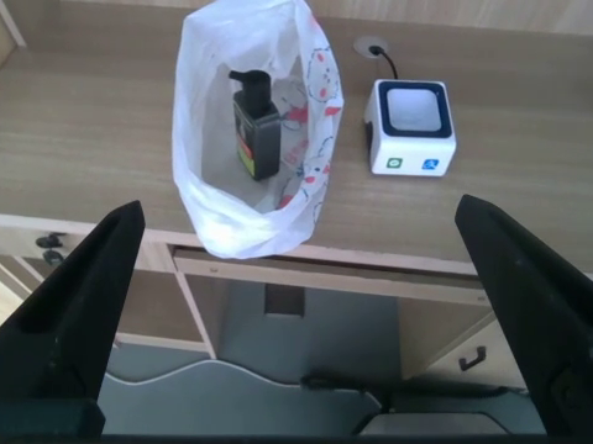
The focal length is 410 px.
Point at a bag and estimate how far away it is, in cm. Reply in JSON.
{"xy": [253, 217], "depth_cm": 40.3}
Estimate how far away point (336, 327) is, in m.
1.167
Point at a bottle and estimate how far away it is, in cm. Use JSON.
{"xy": [253, 106], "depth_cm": 45.0}
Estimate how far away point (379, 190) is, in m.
0.523
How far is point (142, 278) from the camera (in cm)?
111.8
